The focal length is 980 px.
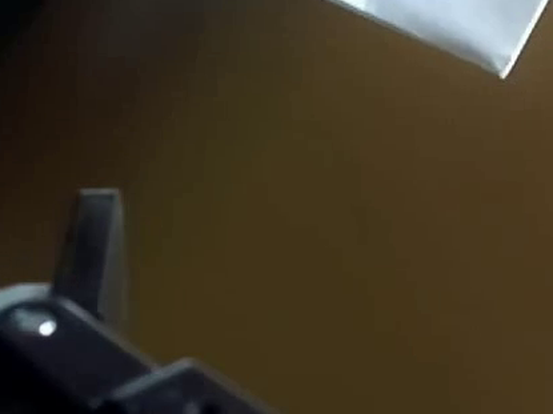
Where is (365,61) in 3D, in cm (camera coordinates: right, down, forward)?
(3.3, -5.4, 36.1)

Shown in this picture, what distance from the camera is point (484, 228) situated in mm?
347

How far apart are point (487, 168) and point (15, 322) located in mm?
256

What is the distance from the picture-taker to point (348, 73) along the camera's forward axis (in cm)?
36.5

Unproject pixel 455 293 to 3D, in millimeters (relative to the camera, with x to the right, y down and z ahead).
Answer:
(62, 30, 352)

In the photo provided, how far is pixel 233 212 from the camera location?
0.387 m

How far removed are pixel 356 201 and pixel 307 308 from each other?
0.148ft

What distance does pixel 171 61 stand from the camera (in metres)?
0.395

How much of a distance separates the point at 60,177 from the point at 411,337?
0.166 metres

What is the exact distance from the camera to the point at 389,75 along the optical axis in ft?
1.176

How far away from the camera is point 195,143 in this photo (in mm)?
393

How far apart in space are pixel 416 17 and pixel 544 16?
0.052 m

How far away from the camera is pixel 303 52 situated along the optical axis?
0.372m

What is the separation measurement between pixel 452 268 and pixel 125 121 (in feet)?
0.485

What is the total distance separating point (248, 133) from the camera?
15.08 inches

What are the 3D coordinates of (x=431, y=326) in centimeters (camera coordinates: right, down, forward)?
(5.4, 4.2, 35.6)

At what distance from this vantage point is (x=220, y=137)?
1.273ft

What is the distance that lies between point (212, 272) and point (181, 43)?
0.307 feet
